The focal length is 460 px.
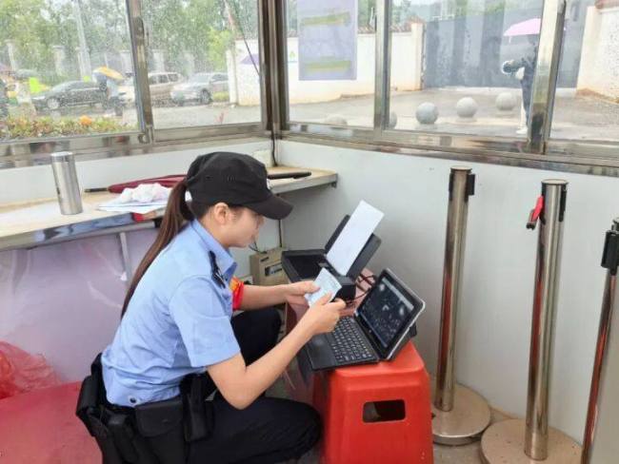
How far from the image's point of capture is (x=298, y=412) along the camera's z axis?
1226mm

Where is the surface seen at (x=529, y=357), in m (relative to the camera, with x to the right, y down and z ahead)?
(0.71, 0.41, 1.51)

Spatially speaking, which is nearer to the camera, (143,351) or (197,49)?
(143,351)

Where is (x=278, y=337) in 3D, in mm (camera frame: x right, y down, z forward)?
(-113, 385, 1697)

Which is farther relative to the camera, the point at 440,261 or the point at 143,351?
the point at 440,261

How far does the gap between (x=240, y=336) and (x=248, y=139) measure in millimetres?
1140

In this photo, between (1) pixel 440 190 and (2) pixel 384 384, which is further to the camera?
(1) pixel 440 190

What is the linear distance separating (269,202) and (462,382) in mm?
1191

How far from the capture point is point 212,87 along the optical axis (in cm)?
219

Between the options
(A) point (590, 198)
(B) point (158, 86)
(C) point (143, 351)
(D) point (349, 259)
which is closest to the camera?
(C) point (143, 351)

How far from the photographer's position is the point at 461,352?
1771 mm

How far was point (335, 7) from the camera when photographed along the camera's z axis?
2010 mm

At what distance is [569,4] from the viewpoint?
128cm

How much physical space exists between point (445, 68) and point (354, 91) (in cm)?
46

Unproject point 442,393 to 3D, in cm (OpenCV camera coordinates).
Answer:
(47, 58, 165)

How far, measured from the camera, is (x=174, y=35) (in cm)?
201

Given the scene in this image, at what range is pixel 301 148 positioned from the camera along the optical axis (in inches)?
89.7

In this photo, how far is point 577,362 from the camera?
1.44 metres

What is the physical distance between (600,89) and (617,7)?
8.3 inches

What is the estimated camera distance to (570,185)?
4.42 ft

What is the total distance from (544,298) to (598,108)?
1.86 ft

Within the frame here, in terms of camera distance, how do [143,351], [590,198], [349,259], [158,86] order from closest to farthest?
[143,351]
[590,198]
[349,259]
[158,86]

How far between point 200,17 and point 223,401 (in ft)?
5.48
